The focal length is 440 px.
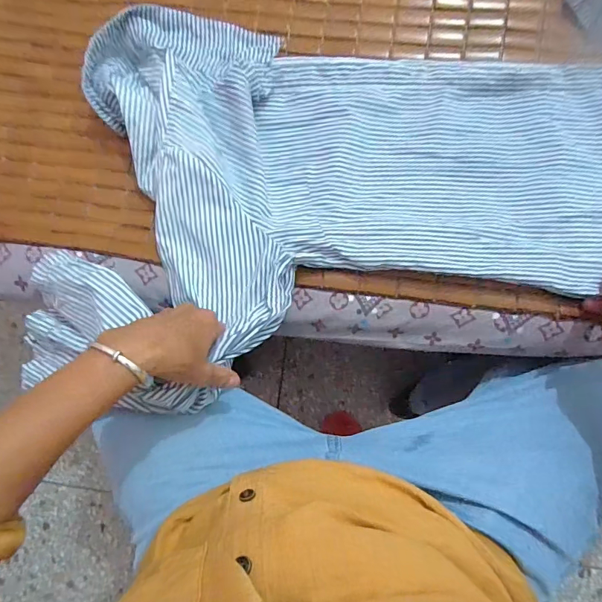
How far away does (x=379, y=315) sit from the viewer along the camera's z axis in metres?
0.494

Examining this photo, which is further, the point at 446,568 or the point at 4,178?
the point at 4,178

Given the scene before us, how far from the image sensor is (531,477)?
386 mm

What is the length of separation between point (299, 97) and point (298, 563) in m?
0.472

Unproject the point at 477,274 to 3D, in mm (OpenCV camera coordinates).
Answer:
(180, -24, 467)

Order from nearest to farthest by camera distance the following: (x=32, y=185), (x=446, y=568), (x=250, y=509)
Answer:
(x=446, y=568) → (x=250, y=509) → (x=32, y=185)

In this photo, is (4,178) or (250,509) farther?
(4,178)

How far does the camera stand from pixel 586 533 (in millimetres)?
381

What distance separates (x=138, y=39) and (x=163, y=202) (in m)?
0.196

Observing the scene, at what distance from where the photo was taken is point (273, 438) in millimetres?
433

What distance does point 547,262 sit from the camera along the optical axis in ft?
1.539

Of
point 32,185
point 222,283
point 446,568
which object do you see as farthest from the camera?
point 32,185

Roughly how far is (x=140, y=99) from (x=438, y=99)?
33.3cm

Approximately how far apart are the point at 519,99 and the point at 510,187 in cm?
10.1

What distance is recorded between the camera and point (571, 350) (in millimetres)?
492

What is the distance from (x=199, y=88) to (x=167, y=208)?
0.140 meters

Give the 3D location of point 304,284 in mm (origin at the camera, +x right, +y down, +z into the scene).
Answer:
(3, -15, 494)

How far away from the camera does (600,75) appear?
0.520 meters

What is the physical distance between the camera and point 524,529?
35.8cm

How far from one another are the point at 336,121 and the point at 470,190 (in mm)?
166

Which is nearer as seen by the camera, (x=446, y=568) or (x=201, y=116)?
(x=446, y=568)

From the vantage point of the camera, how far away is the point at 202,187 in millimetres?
486

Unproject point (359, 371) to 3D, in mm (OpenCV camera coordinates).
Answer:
(122, 154, 922)
